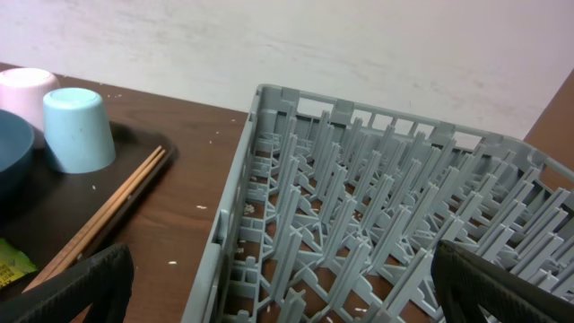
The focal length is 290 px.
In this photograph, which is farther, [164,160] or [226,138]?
[226,138]

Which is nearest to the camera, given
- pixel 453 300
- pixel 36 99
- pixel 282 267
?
pixel 453 300

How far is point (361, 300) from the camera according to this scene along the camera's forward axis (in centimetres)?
28.4

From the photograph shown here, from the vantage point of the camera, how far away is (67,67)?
0.565 meters

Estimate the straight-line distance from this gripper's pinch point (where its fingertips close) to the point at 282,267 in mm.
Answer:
173

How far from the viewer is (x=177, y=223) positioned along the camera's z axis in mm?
316

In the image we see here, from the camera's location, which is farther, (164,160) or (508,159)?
(508,159)

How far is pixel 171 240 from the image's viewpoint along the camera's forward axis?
0.298 m

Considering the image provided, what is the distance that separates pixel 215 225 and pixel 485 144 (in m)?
0.460

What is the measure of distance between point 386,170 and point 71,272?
0.422m

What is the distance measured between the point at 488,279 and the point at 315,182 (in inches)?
14.27

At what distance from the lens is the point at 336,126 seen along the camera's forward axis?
461 millimetres

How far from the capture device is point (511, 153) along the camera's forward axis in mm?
449

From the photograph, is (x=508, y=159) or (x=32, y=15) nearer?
(x=508, y=159)

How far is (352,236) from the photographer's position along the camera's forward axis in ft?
1.083

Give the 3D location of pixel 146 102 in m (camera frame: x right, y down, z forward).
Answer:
(-0.260, -0.109, 0.547)

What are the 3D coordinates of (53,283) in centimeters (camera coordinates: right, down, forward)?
(-5.4, 2.9, 6.7)

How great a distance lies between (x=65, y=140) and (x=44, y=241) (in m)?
0.116

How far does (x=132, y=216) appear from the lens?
12.29 inches

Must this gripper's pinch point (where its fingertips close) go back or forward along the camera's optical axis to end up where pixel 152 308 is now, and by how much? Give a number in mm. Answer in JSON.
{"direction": "forward", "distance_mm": 142}

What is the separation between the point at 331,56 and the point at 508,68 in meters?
0.337

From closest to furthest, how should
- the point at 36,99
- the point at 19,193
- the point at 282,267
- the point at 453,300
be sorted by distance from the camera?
the point at 453,300 < the point at 282,267 < the point at 19,193 < the point at 36,99

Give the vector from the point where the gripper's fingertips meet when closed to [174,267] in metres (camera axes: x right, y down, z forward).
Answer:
(-0.103, 0.066, 0.177)

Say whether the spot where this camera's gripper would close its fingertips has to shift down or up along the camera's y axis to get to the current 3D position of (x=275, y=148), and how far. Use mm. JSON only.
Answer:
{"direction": "up", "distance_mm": 53}

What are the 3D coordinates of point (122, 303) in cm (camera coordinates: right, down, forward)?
(-5.0, 4.4, 8.9)

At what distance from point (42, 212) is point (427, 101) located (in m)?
0.630

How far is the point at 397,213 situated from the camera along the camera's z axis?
301mm
